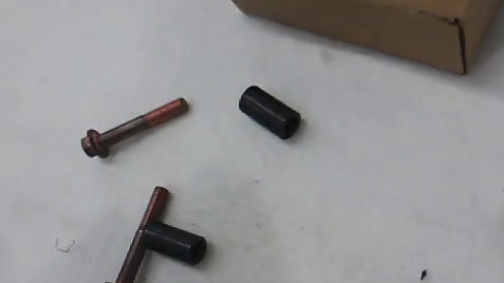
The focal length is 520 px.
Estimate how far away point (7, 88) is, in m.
0.397
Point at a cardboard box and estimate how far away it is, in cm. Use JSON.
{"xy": [431, 20], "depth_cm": 23.6}
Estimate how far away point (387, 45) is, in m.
0.279
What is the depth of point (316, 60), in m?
0.309
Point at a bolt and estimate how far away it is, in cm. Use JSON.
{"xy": [95, 144], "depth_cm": 33.7}
